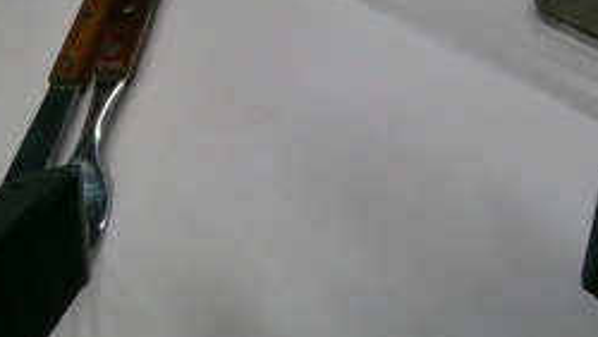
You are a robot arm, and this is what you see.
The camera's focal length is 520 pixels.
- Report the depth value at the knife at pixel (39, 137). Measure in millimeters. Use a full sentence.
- From where the picture was taken, the knife at pixel (39, 137) is about 180 mm away.
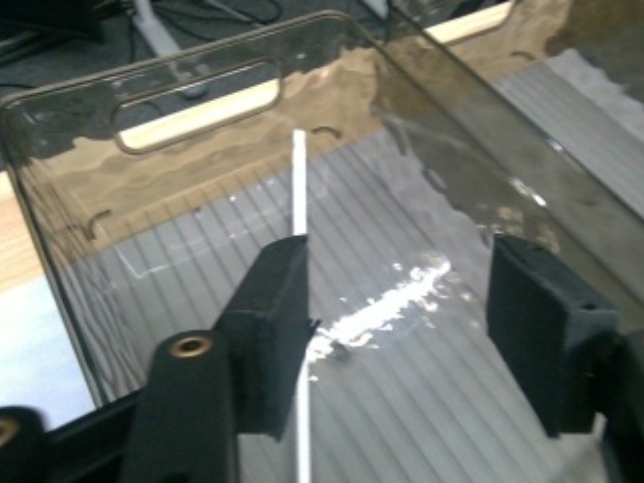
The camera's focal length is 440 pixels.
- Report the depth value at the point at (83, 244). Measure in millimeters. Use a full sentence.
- From where the picture was taken, the point at (83, 244) is about 201 mm away.
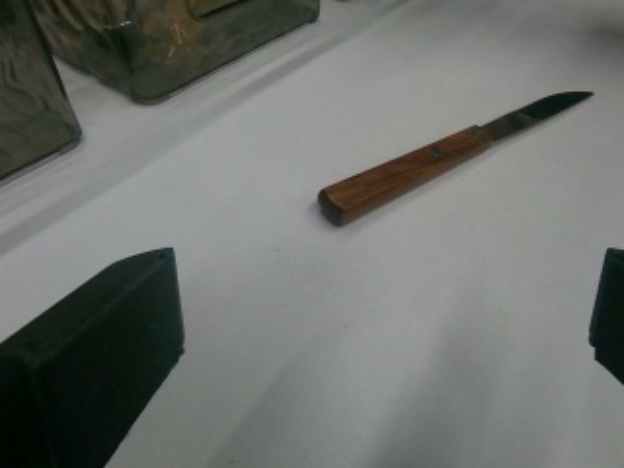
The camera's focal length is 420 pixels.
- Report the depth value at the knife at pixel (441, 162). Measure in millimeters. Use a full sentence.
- From where the picture was taken, the knife at pixel (441, 162) is about 195 mm away.
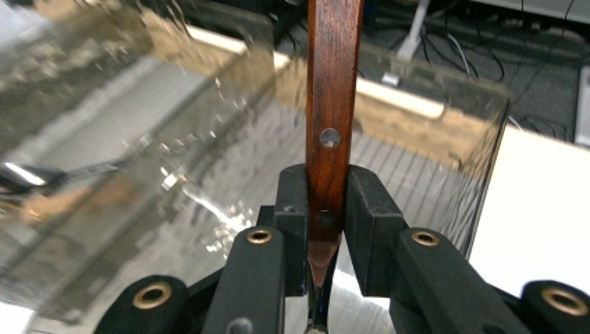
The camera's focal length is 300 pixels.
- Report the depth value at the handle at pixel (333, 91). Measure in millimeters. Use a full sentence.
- From where the picture was taken, the handle at pixel (333, 91) is about 82 mm away.
